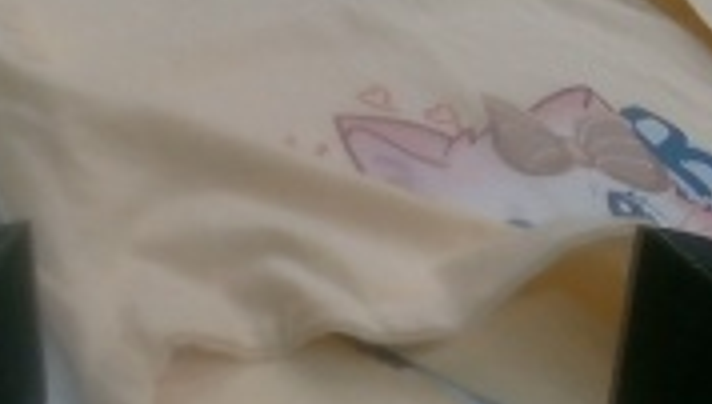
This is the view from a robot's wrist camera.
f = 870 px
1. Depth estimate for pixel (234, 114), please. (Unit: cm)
27.9
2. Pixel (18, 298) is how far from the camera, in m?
0.090
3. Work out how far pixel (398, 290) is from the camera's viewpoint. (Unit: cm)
24.0
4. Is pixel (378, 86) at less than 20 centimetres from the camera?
no
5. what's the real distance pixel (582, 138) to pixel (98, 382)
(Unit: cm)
21.2
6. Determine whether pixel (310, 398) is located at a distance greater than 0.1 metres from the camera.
yes
